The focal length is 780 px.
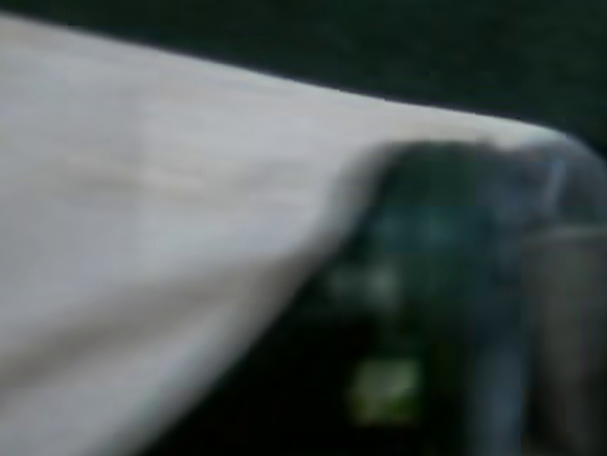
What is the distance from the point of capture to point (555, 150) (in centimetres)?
10.8

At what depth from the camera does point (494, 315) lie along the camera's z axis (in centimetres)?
8.8

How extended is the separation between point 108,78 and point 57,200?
0.018m

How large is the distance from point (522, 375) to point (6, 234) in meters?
0.077

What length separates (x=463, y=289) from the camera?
0.088 metres

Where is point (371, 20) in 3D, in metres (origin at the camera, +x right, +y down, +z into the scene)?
(0.010, -0.029, 0.113)

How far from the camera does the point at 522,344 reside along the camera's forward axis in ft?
0.290

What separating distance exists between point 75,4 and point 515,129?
0.215 feet

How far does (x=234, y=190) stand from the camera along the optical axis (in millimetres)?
114

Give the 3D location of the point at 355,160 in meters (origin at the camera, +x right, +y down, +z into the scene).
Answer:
(0.008, -0.009, 0.112)

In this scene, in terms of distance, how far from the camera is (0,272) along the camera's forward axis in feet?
0.414

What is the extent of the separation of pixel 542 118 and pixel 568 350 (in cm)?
3.7

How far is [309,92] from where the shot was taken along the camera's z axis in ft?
0.383

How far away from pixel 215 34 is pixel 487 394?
66 millimetres

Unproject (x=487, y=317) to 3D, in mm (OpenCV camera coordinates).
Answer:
(21, 10, 88)

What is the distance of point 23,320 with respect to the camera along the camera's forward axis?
127mm

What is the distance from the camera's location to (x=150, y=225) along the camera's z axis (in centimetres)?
11.8
